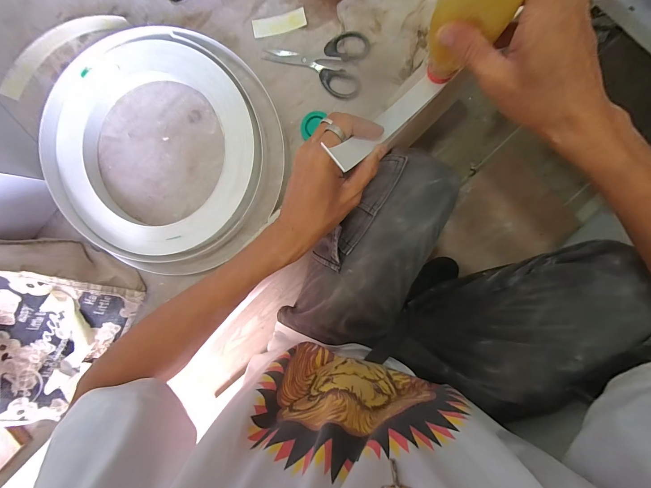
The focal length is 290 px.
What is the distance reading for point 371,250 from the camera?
0.35 m

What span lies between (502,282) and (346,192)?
0.840 ft

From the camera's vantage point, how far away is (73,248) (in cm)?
37.8

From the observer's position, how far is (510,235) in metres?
0.66

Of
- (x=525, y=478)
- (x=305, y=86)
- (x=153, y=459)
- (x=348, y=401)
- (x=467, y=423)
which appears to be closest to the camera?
(x=525, y=478)

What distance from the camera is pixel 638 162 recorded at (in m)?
0.20

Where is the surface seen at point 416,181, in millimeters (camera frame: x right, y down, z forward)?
(103, -70, 321)

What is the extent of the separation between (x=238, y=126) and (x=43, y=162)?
0.25m

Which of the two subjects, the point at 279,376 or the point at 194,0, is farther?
the point at 194,0

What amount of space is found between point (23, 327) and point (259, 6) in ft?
1.62

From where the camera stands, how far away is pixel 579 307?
0.946 ft

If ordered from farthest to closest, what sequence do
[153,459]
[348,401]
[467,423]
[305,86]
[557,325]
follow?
[305,86] > [557,325] > [348,401] > [467,423] > [153,459]

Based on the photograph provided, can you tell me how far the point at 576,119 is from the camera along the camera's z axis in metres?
0.21

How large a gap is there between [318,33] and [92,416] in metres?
0.46

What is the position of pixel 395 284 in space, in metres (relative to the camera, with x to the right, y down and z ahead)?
(0.091, 0.052, 0.370)

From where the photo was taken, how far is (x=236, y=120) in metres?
0.35

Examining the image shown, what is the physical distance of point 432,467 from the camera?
0.645ft

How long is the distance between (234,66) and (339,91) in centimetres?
14.4

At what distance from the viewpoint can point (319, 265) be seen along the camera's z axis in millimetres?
406

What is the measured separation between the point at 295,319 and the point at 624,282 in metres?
0.38

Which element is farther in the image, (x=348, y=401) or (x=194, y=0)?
(x=194, y=0)

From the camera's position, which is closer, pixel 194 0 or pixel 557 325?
pixel 557 325

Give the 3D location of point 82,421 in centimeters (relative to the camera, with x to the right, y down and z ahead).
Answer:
(-19.6, 14.4, 23.0)
